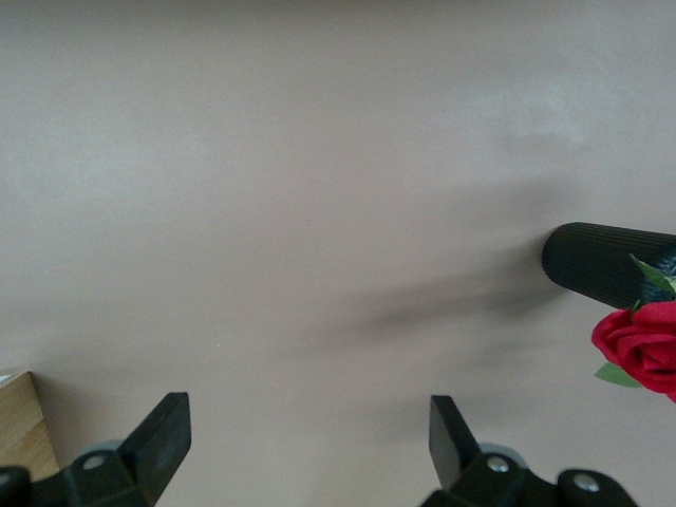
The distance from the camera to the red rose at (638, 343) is 24.9 cm.
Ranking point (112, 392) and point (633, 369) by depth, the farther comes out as point (112, 392).
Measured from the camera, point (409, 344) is 60.4 cm away.
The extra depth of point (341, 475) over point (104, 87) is 11.2 cm.
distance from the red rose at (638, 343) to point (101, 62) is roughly 63.3 cm
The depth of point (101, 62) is 51.7 cm.
